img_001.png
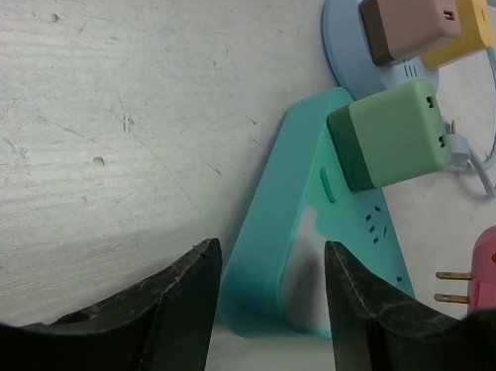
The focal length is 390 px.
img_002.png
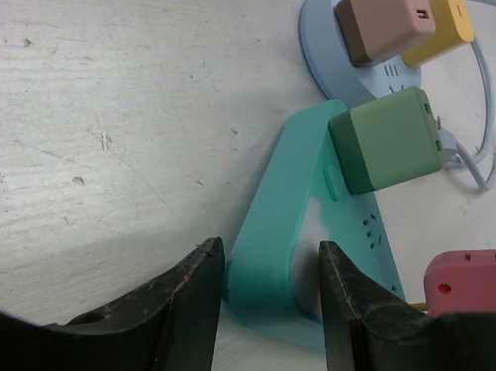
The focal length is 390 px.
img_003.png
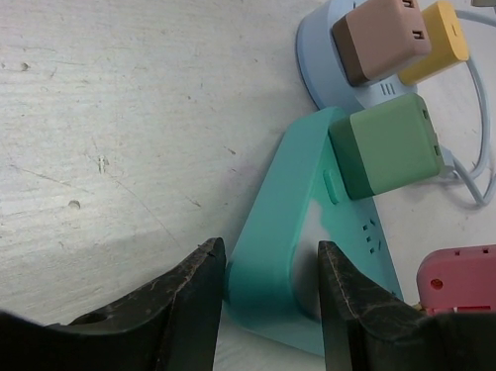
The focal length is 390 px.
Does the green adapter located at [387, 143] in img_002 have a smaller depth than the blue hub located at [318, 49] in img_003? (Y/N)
Y.
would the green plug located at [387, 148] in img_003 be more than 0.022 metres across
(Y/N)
Y.
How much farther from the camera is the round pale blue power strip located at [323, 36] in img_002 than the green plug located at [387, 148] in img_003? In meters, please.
0.053 metres.
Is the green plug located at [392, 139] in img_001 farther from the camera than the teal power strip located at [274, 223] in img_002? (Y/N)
Y.
